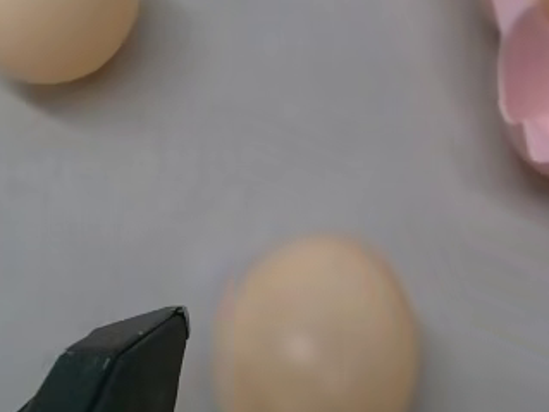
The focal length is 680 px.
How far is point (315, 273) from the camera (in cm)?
12.4
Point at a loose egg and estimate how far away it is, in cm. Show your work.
Location: (315, 359)
Edge pixels: (214, 369), (418, 355)
Size in the image = √((418 − 214)² + (369 − 355)²) = 204 px
Real size ≈ 3.8 cm
Distance from the camera = focal length × real size ÷ size in the image = 680 × 3.8 ÷ 204 = 12.7 cm
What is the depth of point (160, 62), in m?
0.174
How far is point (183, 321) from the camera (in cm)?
10.4
